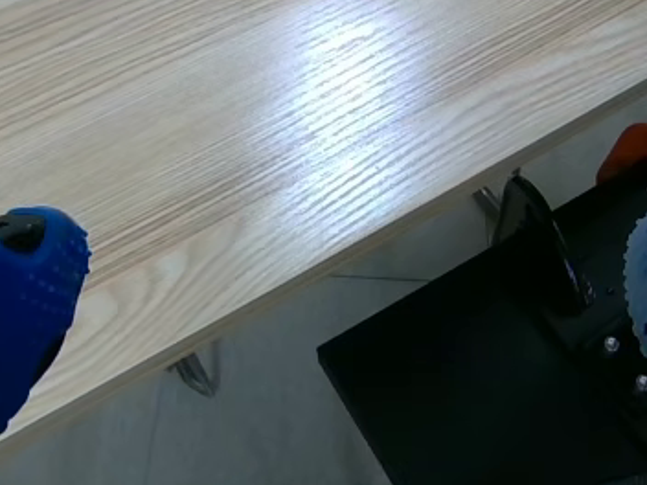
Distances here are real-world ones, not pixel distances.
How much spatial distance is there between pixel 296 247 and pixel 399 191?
0.048 meters

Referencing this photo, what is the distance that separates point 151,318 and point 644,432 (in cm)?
33.7

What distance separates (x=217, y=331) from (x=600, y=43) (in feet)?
0.696

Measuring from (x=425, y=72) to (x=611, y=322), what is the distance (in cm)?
26.1

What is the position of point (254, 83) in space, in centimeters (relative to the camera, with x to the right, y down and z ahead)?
(-3.1, -7.1, 32.1)

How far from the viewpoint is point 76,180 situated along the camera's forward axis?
11.87 inches

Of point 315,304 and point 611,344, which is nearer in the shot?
point 611,344

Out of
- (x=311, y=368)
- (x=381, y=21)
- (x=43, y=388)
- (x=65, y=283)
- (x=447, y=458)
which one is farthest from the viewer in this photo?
(x=311, y=368)

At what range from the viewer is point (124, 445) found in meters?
0.982

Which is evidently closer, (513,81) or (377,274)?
(513,81)

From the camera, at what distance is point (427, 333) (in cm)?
50.8

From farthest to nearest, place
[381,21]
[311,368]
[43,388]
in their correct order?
[311,368] > [381,21] > [43,388]

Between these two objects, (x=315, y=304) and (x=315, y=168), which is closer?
(x=315, y=168)

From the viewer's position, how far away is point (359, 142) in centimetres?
30.6

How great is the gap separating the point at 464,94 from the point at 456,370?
0.778ft

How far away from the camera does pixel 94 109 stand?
317 millimetres

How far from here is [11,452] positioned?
10.32 inches

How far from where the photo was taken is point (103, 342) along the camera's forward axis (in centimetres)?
27.0

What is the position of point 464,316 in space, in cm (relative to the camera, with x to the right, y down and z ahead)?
(9.7, 5.1, 51.0)

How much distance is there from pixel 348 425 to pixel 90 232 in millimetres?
748

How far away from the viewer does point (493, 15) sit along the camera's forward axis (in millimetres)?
334

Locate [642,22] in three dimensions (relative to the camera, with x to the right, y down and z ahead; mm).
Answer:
(146, -101, 330)

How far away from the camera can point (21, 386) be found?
0.099 meters
